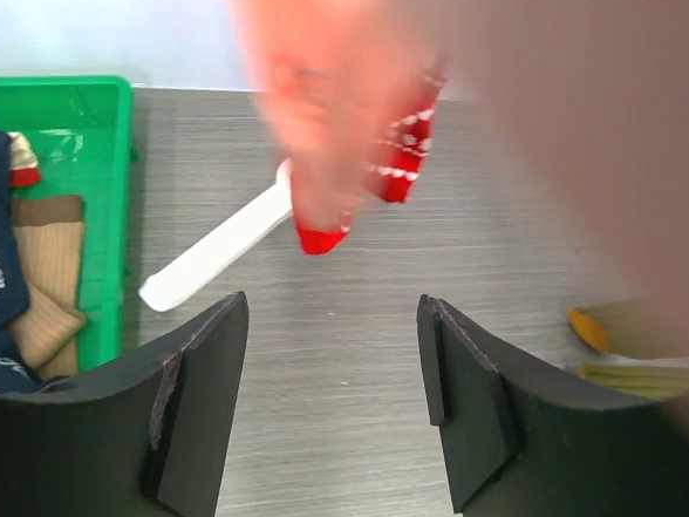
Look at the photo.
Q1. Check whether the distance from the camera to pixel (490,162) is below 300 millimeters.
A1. No

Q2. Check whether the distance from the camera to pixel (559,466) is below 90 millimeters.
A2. Yes

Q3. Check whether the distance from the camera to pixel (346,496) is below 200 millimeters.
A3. No

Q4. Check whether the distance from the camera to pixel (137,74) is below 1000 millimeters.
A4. Yes

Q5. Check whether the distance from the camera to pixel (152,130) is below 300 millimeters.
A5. No

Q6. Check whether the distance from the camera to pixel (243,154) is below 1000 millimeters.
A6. Yes

